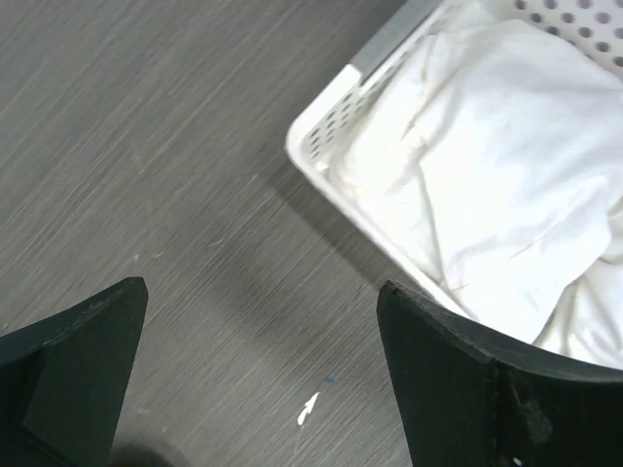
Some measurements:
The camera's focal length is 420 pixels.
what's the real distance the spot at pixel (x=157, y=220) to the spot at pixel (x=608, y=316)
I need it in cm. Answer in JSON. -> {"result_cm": 31.5}
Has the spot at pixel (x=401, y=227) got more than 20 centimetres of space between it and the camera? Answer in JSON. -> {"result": true}
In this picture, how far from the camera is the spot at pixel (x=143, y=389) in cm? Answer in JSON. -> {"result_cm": 31.9}
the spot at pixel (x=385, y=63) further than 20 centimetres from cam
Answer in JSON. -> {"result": true}
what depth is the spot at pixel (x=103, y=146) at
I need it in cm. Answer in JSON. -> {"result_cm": 32.8}
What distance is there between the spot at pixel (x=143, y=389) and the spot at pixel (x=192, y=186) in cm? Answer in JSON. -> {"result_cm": 16.6}
